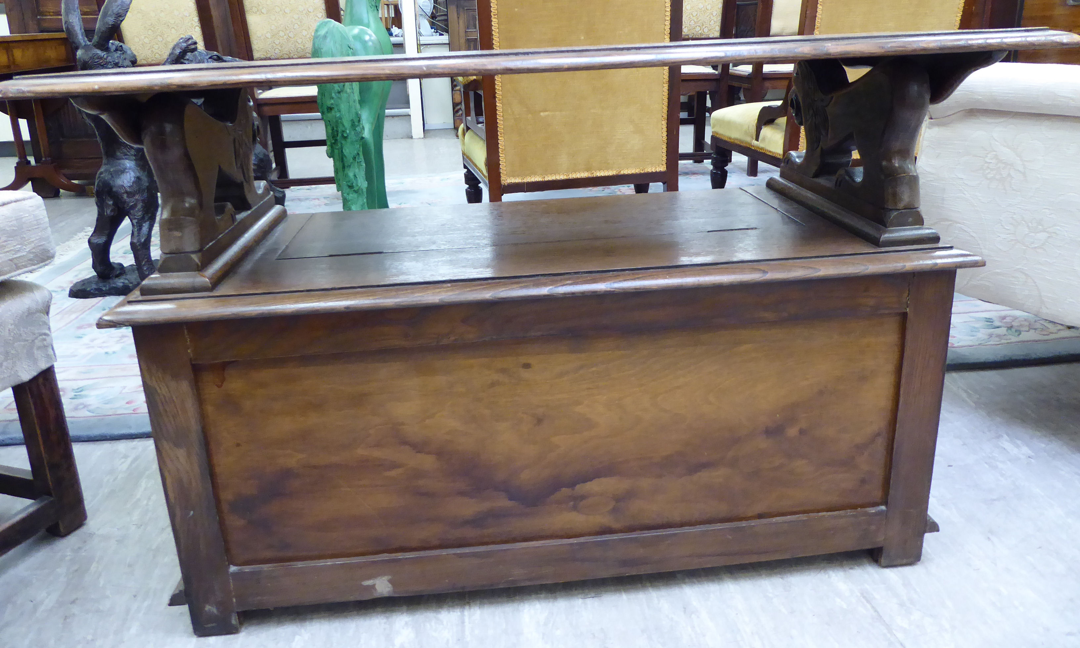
farther from camera (the surface at (62, 494) vs the surface at (875, 364)) = the surface at (62, 494)
camera-to-carved wooden bracket near (876, 140) distance = 1.45 m
distance the carved wooden bracket near (876, 140) to the surface at (62, 494) = 1.36 m
the surface at (884, 531) depth value = 1.53 m
